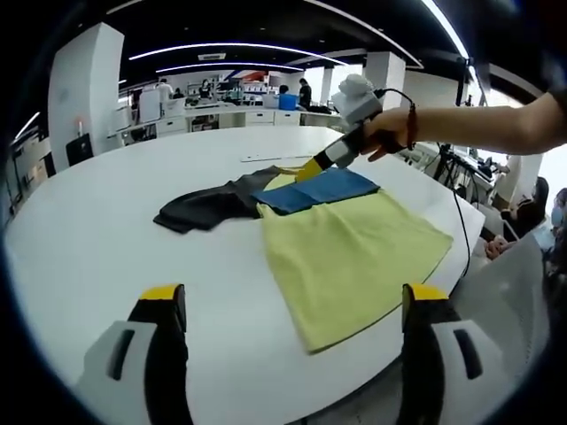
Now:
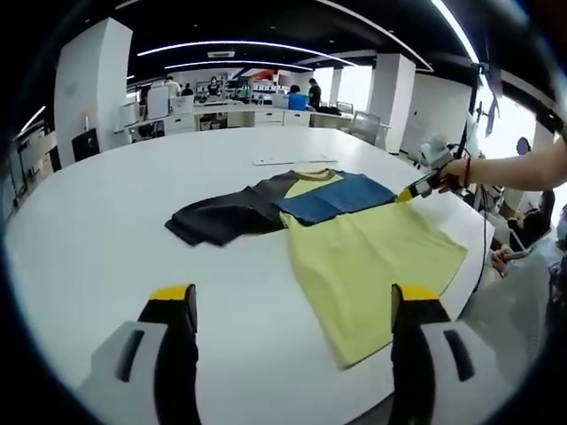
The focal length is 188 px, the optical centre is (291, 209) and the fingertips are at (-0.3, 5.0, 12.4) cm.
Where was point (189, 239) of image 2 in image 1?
[179, 228]
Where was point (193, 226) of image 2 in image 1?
[181, 216]
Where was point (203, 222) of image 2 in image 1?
[191, 211]
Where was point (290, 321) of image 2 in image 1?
[260, 304]
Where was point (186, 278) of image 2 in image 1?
[173, 272]
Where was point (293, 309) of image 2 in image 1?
[264, 292]
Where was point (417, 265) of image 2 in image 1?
[397, 251]
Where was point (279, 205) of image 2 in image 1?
[257, 197]
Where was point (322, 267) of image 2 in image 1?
[294, 254]
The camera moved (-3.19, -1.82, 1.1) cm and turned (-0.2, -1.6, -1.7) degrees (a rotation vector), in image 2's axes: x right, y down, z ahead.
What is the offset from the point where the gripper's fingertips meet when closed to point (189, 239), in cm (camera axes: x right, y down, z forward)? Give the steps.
In image 1: (179, 228)
Lens distortion: too large to triangulate
Depth by eye ~ 25.6 cm
Right of the camera ~ -15.7 cm
Down from the camera ~ 4.6 cm
From the fingertips = (right, down, depth) - fingertips = (-15.7, 4.6, 25.6) - (-0.3, 5.0, 12.4) = (-15.4, -0.4, 13.2) cm
Between the fingers? no
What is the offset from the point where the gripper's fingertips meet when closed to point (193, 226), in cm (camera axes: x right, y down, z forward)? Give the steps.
In image 1: (181, 216)
Lens distortion: too large to triangulate
Depth by eye ~ 26.6 cm
Right of the camera ~ -15.4 cm
Down from the camera ~ 2.6 cm
From the fingertips = (right, down, depth) - fingertips = (-15.4, 2.6, 26.6) - (-0.3, 5.0, 12.4) = (-15.1, -2.4, 14.2) cm
Between the fingers? no
